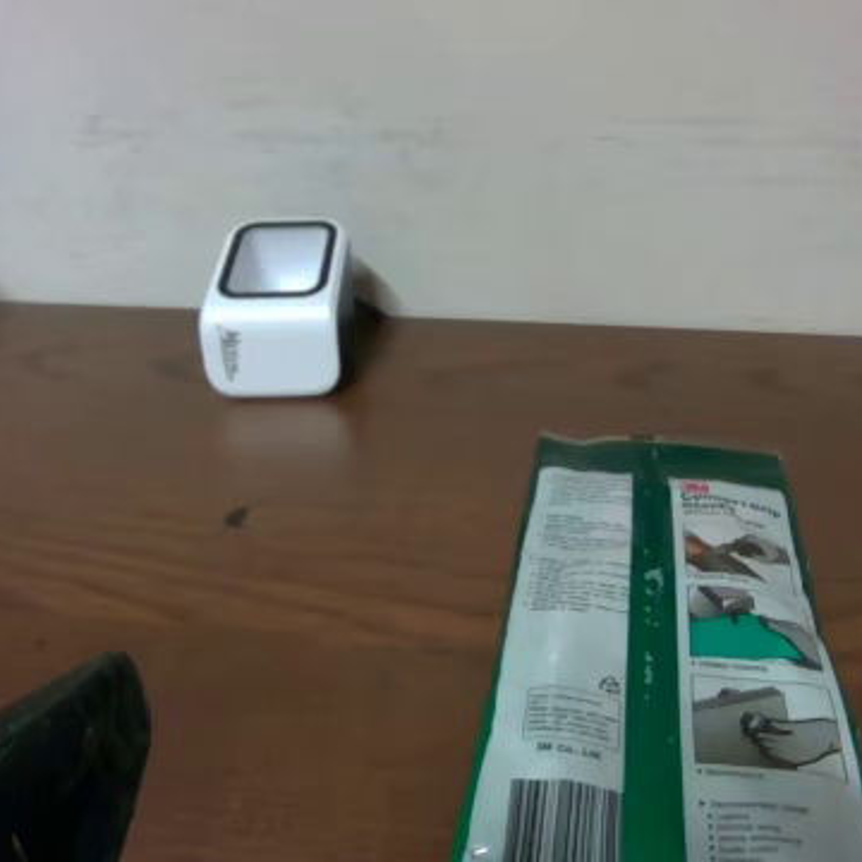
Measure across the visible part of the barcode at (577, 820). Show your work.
Actual size ~ 3.5 cm
Opposite edges: (508, 820), (618, 820)
Apparent size = 618 - 508 = 110 px
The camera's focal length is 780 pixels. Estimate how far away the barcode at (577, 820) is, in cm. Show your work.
Depth = focal length * actual size / apparent size = 780 * 3.5 / 110 = 24.8 cm
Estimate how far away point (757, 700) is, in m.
0.28
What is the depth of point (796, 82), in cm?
52.2
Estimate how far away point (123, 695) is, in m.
0.09
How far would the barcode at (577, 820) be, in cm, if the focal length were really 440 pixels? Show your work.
Depth = focal length * actual size / apparent size = 440 * 3.5 / 110 = 14.0 cm
